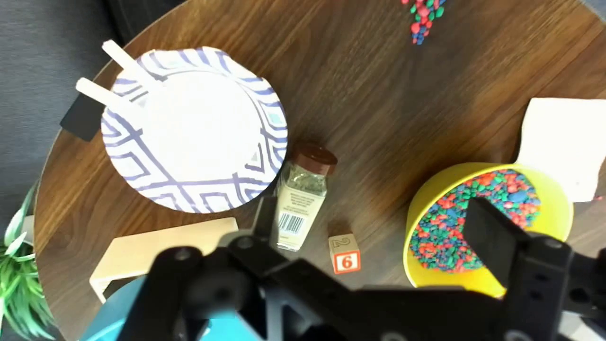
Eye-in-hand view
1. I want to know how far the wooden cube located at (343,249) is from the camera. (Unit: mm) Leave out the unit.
389
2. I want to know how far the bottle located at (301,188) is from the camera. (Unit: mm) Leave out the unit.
326
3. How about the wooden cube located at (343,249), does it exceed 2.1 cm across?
yes
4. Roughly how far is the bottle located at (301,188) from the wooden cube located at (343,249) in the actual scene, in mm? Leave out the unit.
106
